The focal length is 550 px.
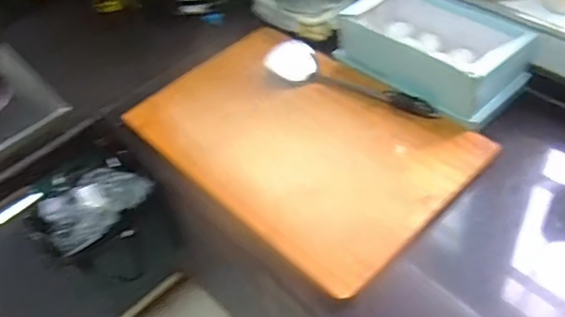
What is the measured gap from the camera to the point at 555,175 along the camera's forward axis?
4.743 feet

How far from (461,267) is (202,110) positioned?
1115 millimetres

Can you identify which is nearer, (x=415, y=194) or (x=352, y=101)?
(x=415, y=194)

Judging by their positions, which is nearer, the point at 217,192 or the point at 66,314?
the point at 217,192

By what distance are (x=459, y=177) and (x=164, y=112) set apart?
1.707 feet

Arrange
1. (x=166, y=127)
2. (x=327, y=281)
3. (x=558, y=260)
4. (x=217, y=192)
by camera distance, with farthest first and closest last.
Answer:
(x=558, y=260), (x=166, y=127), (x=217, y=192), (x=327, y=281)

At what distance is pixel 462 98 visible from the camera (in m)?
0.86

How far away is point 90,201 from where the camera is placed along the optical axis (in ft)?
3.43

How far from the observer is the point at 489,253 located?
5.514 feet

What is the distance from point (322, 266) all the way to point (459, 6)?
20.43 inches

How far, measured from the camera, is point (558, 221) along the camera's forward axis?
1.03 meters

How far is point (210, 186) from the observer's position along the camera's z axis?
87.3cm

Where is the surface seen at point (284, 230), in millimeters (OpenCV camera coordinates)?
(2, 105, 791)

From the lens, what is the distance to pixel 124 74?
1.13 metres

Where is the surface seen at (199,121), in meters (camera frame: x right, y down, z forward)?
(-0.146, -0.065, 0.955)

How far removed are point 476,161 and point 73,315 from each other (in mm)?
1076

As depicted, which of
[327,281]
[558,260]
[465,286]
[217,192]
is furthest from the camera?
[558,260]

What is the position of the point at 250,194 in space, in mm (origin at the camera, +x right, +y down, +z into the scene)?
(-49, 55, 842)

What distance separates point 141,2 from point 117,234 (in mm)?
534

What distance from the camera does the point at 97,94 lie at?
3.540 ft

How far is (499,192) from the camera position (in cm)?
151.9

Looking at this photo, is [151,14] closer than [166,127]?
No

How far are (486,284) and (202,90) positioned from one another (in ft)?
3.91
